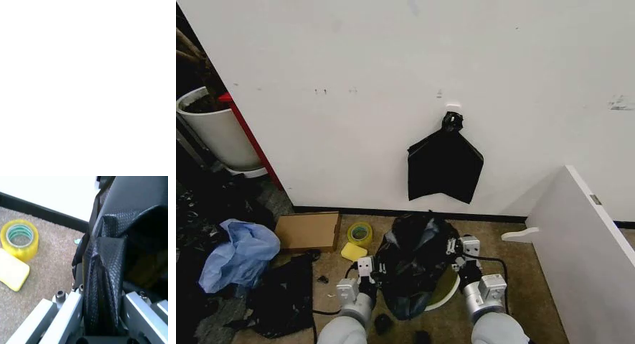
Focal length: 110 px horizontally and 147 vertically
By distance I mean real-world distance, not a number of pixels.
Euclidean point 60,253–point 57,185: 198 mm
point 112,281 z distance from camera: 81 mm
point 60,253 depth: 470 mm
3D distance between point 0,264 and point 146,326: 400 mm
